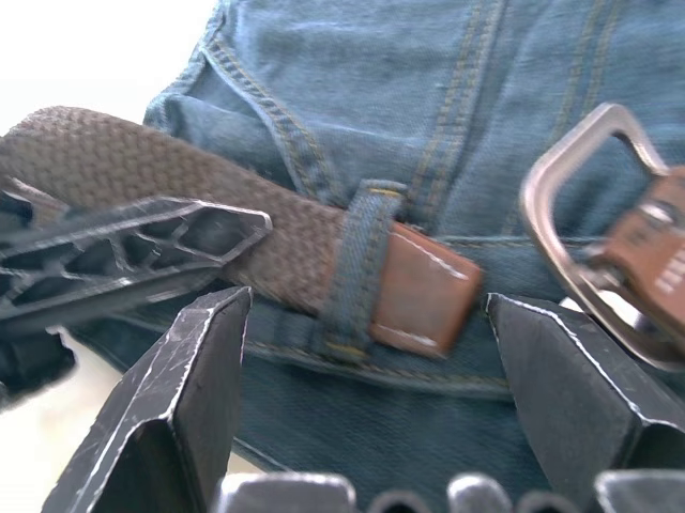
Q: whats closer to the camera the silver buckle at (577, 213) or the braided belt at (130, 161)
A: The silver buckle
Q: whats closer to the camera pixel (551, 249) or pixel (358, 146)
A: Pixel (551, 249)
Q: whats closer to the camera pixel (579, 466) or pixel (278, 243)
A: Pixel (579, 466)
